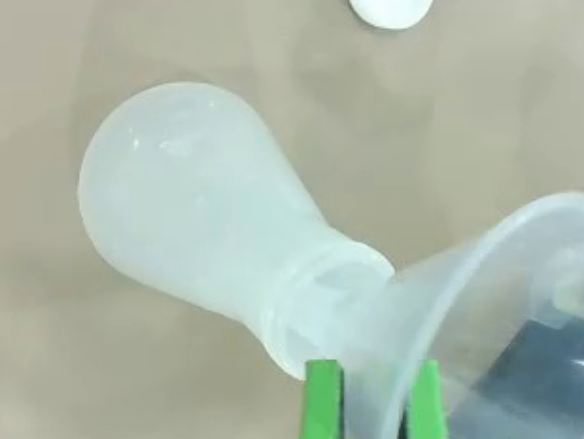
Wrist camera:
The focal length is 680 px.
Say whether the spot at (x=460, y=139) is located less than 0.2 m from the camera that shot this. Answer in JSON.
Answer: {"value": false}
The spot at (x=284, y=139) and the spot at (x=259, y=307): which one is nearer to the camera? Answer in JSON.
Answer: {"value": "spot at (x=259, y=307)"}
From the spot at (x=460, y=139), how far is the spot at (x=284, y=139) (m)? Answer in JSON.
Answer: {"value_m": 0.127}
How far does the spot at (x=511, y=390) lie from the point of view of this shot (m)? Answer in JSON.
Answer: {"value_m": 0.176}
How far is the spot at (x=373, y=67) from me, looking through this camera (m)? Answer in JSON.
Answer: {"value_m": 0.382}
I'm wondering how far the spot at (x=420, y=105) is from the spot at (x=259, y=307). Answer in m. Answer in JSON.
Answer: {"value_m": 0.234}
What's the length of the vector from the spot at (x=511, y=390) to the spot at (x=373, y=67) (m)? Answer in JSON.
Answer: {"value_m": 0.246}
